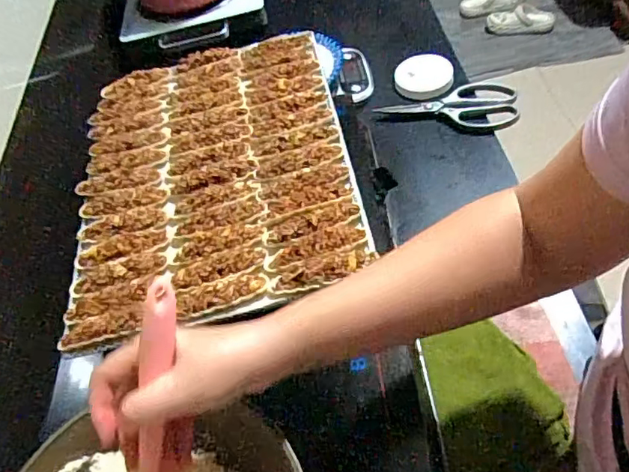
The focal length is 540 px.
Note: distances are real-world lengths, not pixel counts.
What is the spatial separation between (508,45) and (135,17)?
5.431ft

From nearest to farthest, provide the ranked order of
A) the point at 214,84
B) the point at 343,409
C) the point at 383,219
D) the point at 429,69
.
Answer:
the point at 343,409, the point at 383,219, the point at 214,84, the point at 429,69

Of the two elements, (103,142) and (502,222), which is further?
(103,142)

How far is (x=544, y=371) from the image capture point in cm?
54.8

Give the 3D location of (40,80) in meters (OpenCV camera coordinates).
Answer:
(-0.527, -0.298, 1.033)

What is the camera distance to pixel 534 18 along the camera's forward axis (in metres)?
2.182

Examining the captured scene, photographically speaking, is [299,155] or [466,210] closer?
[466,210]

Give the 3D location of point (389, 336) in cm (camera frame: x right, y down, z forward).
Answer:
(5.4, 7.2, 38.8)

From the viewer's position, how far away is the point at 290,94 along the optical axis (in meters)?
0.691

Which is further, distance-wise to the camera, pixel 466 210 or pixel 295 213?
pixel 295 213

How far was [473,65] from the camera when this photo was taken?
6.896 ft

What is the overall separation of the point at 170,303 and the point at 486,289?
0.223m

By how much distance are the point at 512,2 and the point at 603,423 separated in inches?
87.95

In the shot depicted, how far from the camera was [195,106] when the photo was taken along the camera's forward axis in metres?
0.720

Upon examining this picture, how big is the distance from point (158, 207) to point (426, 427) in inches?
14.88

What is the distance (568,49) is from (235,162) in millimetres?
1907

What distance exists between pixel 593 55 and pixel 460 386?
1.938 meters

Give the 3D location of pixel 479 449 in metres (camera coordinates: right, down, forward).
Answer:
(0.156, 0.201, 0.509)

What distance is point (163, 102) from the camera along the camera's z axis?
75.6 cm

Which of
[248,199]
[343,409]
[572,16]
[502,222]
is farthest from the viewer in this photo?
[572,16]

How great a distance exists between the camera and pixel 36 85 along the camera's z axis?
1.037m

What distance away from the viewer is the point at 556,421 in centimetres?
51.5

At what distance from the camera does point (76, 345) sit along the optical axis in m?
0.517
